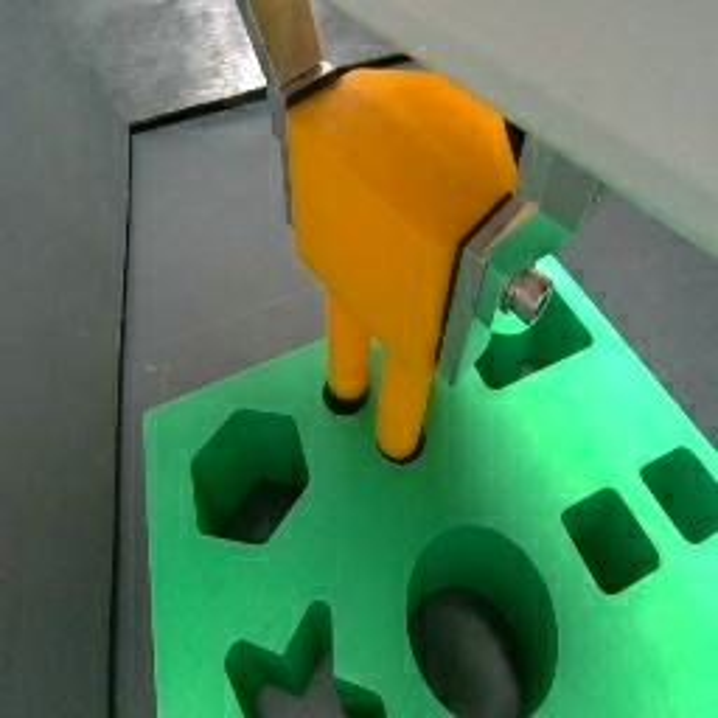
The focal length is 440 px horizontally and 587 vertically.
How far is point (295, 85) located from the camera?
13.2 cm

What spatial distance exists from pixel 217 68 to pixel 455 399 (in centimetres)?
40.9

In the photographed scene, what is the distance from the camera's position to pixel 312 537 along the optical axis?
174mm

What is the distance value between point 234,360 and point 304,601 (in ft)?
0.514

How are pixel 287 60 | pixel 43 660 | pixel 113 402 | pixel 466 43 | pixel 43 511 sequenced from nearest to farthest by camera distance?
pixel 466 43 → pixel 287 60 → pixel 43 660 → pixel 43 511 → pixel 113 402

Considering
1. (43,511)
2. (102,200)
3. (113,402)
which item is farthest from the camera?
(102,200)

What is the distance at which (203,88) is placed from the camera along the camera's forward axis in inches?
18.28

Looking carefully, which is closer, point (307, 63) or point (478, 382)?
point (307, 63)

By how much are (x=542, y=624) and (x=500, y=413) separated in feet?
0.217

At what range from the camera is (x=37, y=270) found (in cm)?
27.1

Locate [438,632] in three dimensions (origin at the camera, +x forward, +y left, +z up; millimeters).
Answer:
(197, -40, -92)

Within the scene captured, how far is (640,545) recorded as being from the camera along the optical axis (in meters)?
0.170

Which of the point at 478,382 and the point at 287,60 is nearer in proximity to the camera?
the point at 287,60

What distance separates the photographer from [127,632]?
0.675 feet

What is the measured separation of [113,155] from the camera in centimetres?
40.0

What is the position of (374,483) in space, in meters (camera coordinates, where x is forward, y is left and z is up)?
(0.184, -0.010, -0.038)

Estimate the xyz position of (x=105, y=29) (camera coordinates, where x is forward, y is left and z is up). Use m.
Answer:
(0.445, 0.251, 0.256)

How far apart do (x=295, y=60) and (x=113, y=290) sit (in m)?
0.242

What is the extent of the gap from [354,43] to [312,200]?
16.46 inches

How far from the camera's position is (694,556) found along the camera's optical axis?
16.2 centimetres

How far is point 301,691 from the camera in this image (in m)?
0.183

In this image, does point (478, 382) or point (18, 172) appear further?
point (18, 172)

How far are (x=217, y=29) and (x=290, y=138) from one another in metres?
0.412
